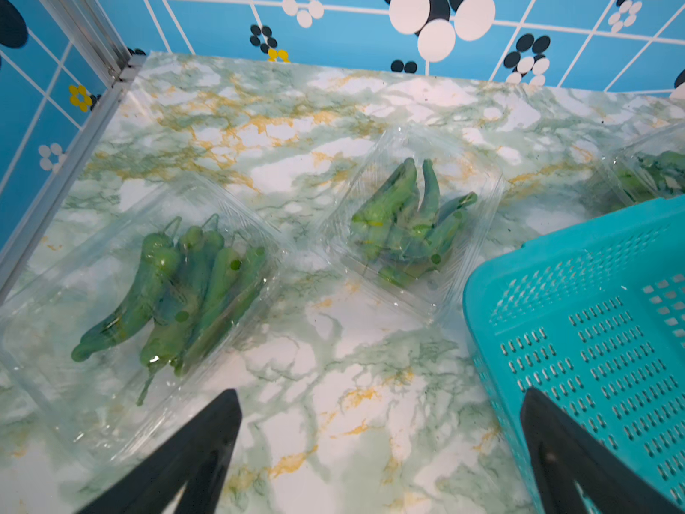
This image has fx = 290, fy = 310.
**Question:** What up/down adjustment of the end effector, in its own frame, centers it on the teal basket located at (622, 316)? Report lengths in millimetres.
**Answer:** 112 millimetres down.

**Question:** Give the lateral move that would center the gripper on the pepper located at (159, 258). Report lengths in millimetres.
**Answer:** 174 millimetres left.

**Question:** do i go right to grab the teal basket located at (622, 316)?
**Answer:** Yes.

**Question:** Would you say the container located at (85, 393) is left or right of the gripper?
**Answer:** Left.

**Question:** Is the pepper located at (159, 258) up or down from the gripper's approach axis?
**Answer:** Down.

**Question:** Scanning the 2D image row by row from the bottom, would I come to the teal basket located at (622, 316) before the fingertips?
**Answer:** No.

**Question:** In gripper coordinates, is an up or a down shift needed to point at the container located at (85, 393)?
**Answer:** Down.

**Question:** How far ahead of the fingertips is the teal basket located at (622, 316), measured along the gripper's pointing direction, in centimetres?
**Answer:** Approximately 17.0 centimetres.

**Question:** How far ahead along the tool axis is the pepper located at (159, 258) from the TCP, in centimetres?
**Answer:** Approximately 13.9 centimetres.

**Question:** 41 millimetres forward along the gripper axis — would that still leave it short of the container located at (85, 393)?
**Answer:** Yes.

